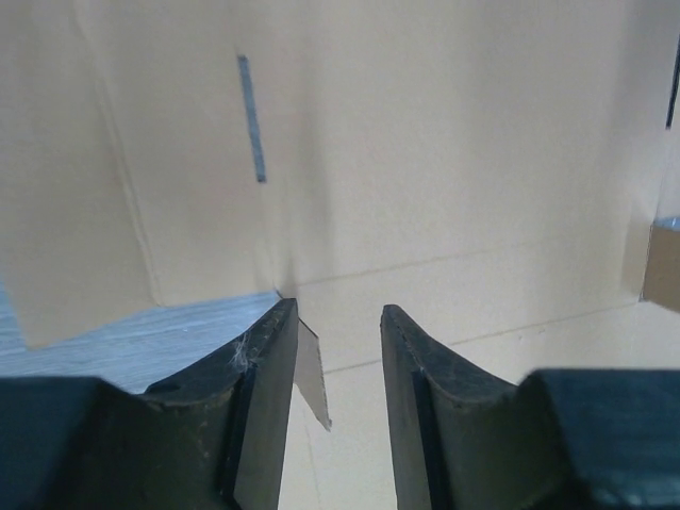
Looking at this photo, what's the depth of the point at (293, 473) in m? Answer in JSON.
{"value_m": 0.277}
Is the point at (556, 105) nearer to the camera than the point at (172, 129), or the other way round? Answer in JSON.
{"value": "point at (172, 129)"}
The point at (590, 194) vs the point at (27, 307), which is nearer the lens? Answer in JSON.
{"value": "point at (27, 307)"}
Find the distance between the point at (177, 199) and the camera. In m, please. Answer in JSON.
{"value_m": 0.208}
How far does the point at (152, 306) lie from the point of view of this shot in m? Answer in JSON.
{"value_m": 0.222}
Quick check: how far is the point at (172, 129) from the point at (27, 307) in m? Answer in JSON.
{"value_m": 0.117}
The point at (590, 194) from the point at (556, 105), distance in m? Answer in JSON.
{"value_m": 0.063}
